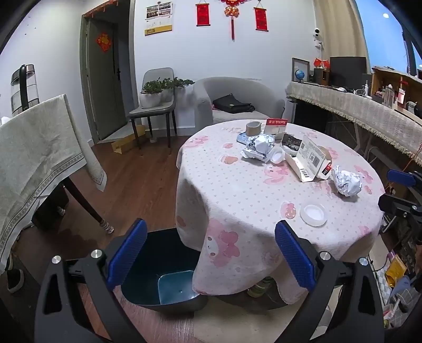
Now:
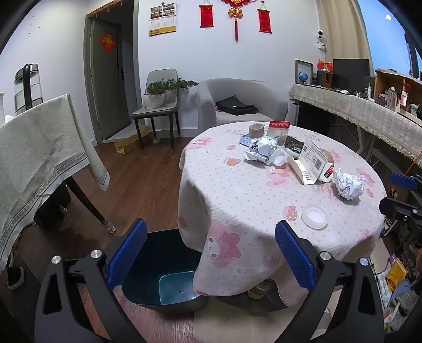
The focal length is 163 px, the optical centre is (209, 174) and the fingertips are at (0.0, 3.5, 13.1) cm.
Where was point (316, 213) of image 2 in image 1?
[315, 210]
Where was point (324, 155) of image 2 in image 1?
[321, 152]
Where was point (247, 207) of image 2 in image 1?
[245, 205]
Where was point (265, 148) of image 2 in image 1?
[262, 146]
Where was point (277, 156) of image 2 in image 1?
[274, 154]
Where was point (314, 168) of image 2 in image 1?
[312, 165]
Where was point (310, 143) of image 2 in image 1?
[308, 141]
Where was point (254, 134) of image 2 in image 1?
[251, 132]
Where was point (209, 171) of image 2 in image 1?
[206, 170]
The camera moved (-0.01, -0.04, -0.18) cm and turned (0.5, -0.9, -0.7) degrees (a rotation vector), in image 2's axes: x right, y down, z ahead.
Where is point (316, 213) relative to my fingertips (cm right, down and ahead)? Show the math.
Same point in image 1: (315, 210)
Lens distortion: too large to triangulate
Depth ≈ 17.5 cm
Right of the camera ≈ 14.1 cm
Down from the camera ≈ 5.1 cm
Offset = (right, down, depth) - fingertips = (14.1, 5.1, 17.5) - (0.0, 3.5, 13.1) = (14.1, 1.6, 4.4) cm
If I closed now, would that point be between the fingertips? no
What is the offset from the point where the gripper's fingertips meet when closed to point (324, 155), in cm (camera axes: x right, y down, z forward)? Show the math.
Same point in image 1: (321, 152)
Lens distortion: too large to triangulate
Depth ≈ 20.9 cm
Right of the camera ≈ 18.1 cm
Down from the camera ≈ -3.0 cm
Offset = (right, down, depth) - fingertips = (18.1, -3.0, 20.9) - (0.0, 3.5, 13.1) = (18.1, -6.5, 7.8) cm
If I closed now, would that point be between the fingertips? no
